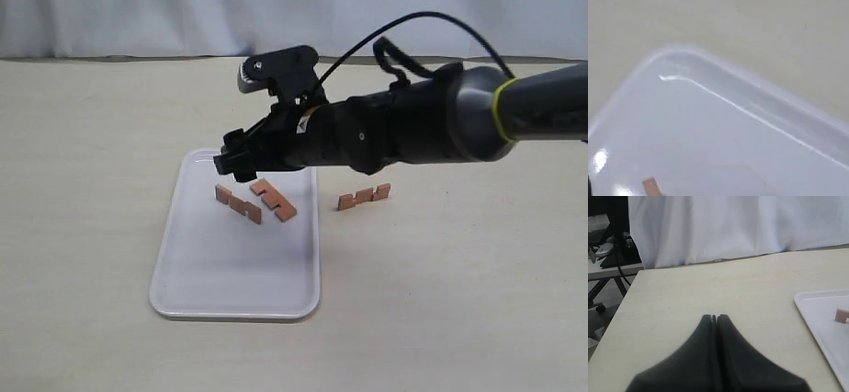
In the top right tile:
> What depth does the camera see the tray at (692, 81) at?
about 26.7 centimeters
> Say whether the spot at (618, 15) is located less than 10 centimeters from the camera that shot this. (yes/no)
no
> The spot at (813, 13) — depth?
about 28.7 centimeters
